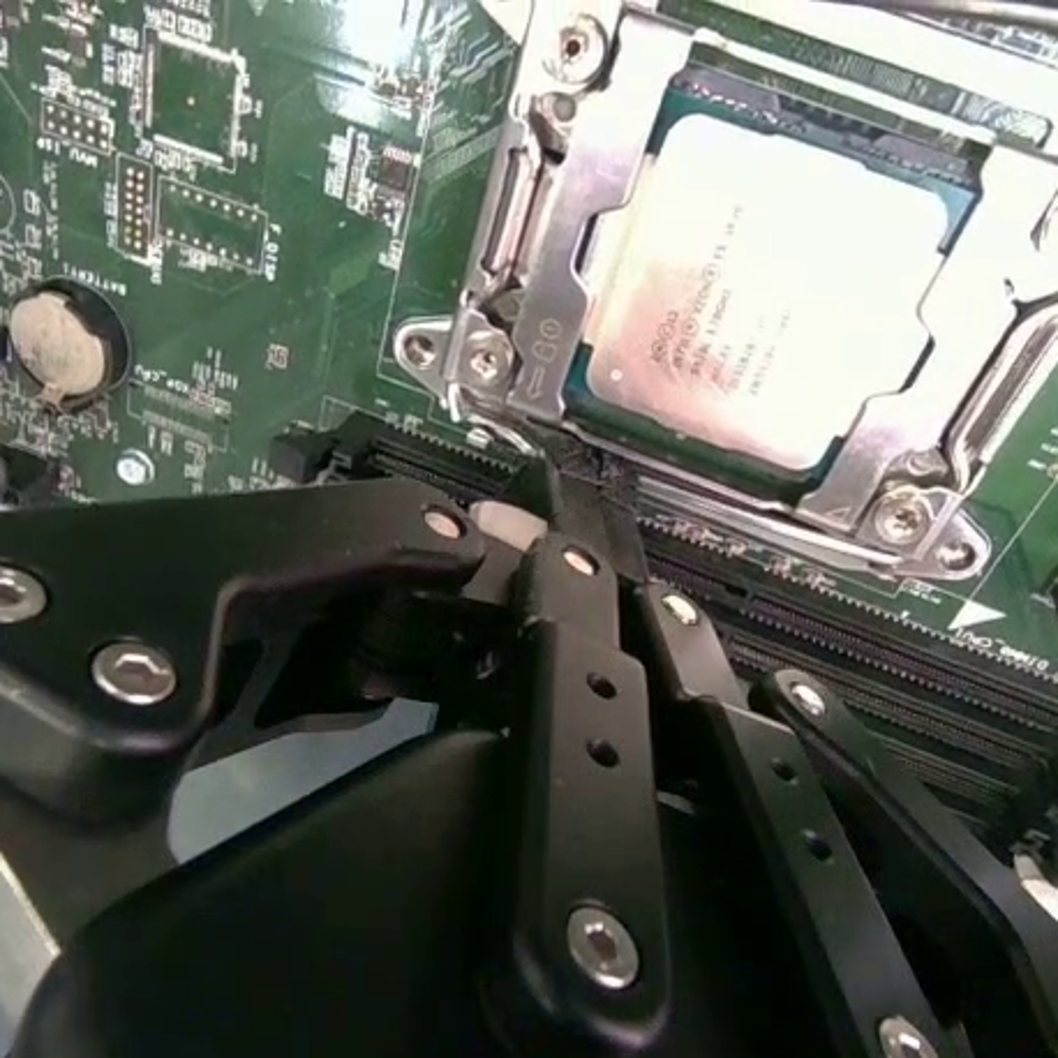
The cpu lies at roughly 13 centimetres from the camera.
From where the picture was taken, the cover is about 14 centimetres away.
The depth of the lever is 13 centimetres.
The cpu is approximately 4 centimetres in width.
